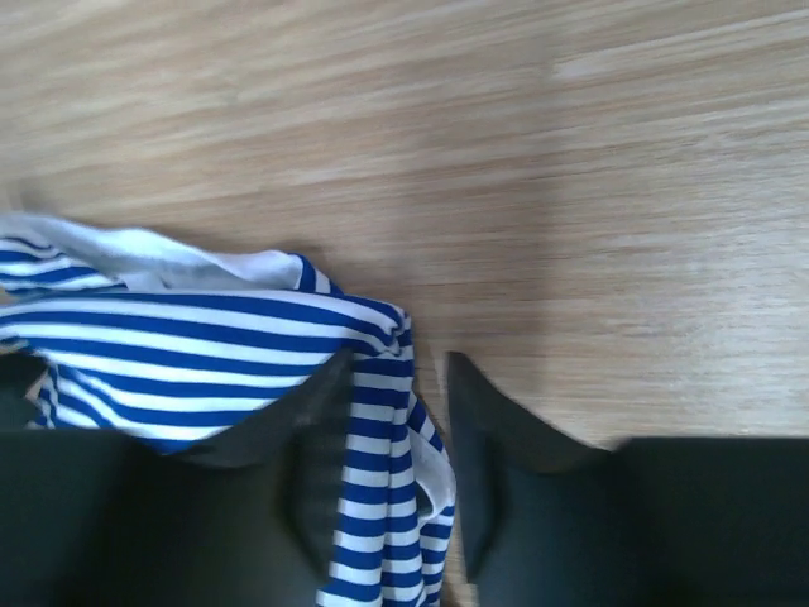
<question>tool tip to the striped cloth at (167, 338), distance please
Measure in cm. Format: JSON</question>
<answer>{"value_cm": 7.2}</answer>
